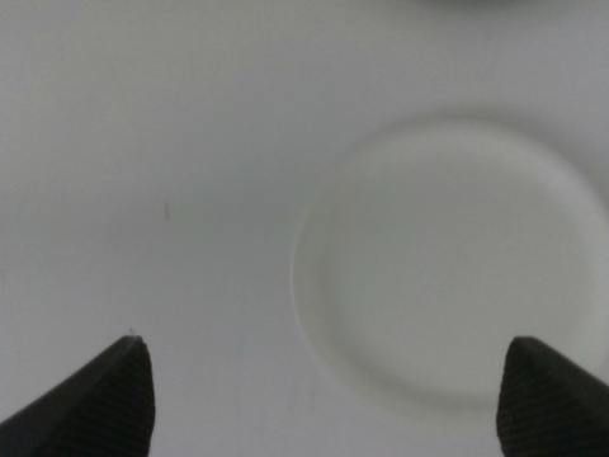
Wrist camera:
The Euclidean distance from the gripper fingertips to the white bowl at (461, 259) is 23.8cm.
